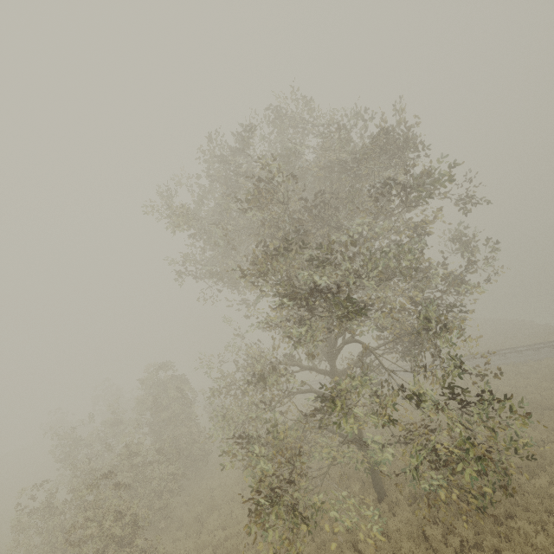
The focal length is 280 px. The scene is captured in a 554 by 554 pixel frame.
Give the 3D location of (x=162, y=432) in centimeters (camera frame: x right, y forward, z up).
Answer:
(-727, 1755, -984)

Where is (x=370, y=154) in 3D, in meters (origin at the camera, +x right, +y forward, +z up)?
(3.03, 8.95, 3.96)

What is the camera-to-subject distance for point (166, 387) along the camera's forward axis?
18906mm

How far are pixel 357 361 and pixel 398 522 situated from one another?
5576mm

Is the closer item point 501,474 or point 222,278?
point 501,474

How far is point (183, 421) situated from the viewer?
18.2 meters

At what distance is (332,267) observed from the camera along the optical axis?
8.70 meters

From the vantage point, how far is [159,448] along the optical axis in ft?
47.6

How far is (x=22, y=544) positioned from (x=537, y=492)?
1906cm

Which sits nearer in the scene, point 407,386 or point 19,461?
point 407,386

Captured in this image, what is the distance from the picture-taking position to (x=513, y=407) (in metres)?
6.60

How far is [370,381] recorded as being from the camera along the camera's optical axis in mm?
8703

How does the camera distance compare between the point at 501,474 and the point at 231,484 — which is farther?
the point at 231,484

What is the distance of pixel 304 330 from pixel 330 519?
31.7ft

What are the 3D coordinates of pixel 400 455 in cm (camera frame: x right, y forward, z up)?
(605, 1359, -877)

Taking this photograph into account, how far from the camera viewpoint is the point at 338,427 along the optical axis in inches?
230

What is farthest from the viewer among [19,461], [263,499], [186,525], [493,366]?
[19,461]

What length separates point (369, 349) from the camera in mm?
9352

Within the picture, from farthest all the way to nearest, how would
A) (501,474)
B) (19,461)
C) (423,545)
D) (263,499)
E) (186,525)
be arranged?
1. (19,461)
2. (186,525)
3. (423,545)
4. (501,474)
5. (263,499)
